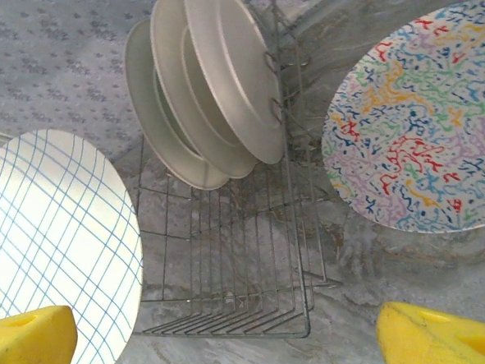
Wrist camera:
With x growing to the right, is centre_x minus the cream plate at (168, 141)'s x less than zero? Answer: No.
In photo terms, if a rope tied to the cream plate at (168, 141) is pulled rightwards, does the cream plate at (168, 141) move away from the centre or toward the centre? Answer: Toward the centre.
